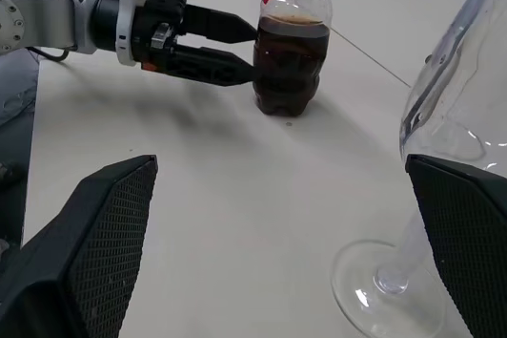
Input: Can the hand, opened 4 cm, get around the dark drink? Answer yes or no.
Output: no
